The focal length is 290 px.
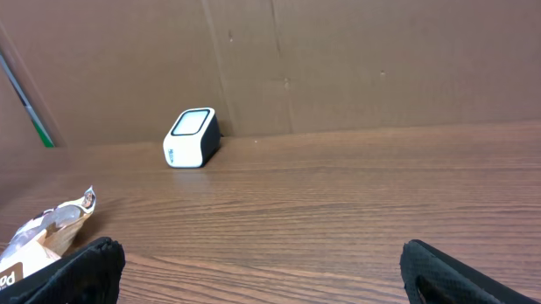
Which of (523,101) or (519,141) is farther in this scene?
(523,101)

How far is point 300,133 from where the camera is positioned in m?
0.65

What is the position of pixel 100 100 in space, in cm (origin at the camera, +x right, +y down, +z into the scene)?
(-48.4, -14.8, 79.4)

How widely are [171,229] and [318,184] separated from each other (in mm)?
232

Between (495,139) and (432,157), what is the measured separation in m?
0.12

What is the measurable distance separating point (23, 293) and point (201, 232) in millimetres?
349

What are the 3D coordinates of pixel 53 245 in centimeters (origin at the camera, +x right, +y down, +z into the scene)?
(-29.2, 12.6, 37.6)

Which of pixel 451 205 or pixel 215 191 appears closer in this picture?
pixel 451 205

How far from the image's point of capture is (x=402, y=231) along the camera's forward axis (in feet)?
1.10

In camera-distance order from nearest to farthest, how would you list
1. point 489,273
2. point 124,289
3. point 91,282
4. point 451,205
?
point 91,282
point 489,273
point 124,289
point 451,205

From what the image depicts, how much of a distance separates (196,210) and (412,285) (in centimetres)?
39.4

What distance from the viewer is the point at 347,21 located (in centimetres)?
52.1

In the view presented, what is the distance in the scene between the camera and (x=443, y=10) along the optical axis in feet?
1.56

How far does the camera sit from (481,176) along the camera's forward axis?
1.308ft

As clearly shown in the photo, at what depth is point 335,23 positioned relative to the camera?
1.733 ft

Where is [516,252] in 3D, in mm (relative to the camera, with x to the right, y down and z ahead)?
(246, 100, 286)

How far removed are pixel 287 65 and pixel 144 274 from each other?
453 millimetres

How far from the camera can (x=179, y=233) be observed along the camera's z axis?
40.3cm

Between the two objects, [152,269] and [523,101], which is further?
[523,101]

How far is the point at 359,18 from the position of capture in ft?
1.69

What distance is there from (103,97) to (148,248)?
1.885 ft

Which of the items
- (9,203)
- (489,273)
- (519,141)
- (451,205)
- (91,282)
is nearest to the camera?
(91,282)

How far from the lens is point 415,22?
1.621 ft
